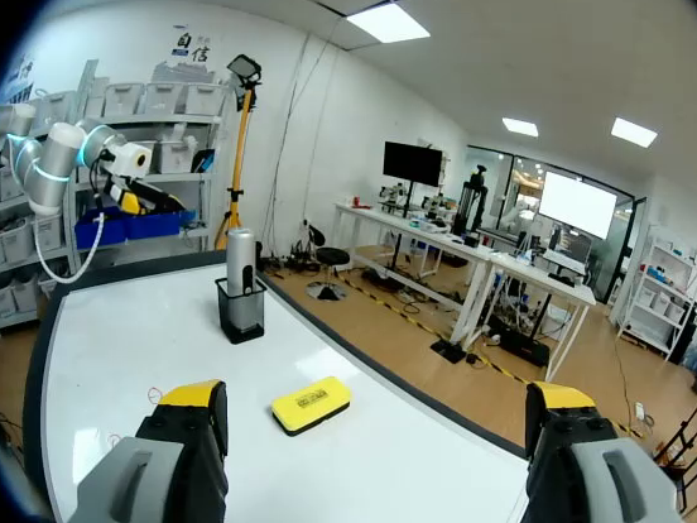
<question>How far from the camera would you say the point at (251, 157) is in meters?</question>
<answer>2.32</answer>
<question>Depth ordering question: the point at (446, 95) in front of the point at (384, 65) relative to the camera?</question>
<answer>no</answer>
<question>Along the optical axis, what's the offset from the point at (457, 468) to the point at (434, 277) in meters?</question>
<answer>3.02</answer>
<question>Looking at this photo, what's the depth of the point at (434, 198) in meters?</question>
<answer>3.09</answer>
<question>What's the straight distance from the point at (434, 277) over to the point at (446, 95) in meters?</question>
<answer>2.85</answer>
